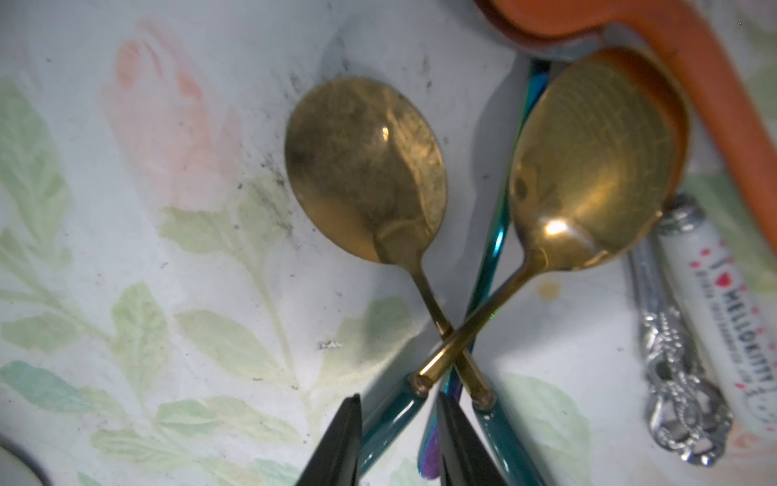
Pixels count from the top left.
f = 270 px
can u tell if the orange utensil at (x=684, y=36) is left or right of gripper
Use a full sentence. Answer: To line up with the orange utensil at (x=684, y=36), the gripper must shift right.
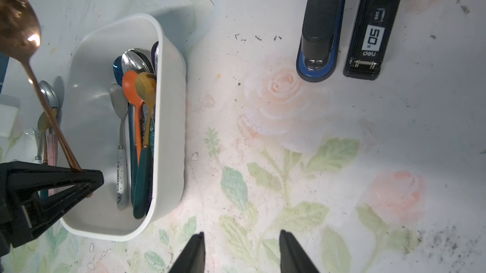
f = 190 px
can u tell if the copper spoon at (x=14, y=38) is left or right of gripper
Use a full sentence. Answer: To line up with the copper spoon at (x=14, y=38), the gripper must shift left.
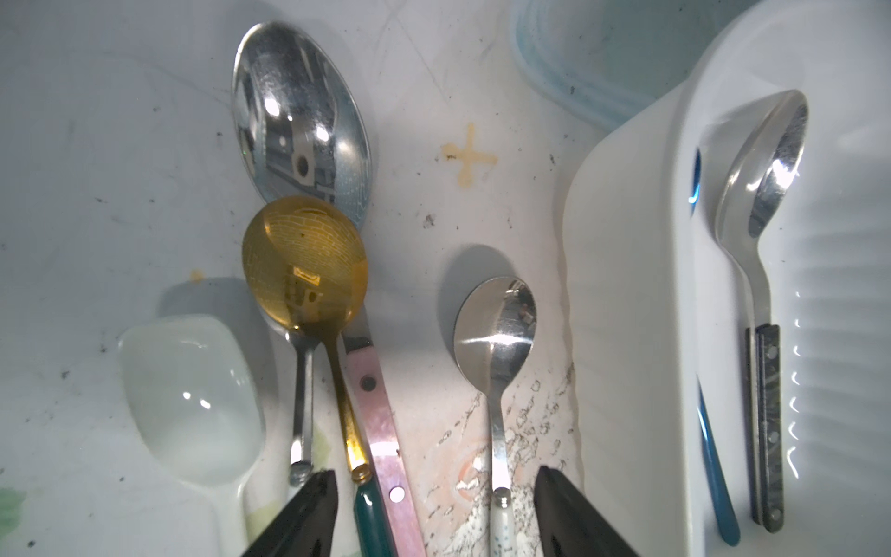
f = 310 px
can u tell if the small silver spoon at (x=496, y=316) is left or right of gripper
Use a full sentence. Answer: To line up with the small silver spoon at (x=496, y=316), the gripper must shift right.
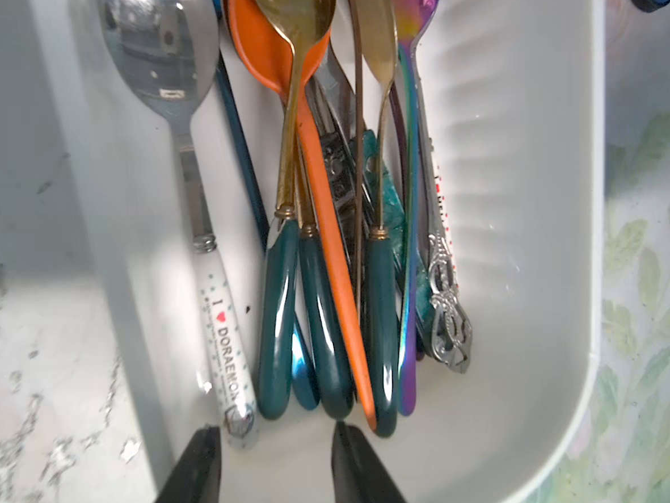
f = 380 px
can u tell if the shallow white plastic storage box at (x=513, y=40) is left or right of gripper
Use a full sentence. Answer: To line up with the shallow white plastic storage box at (x=513, y=40), the gripper must shift right.
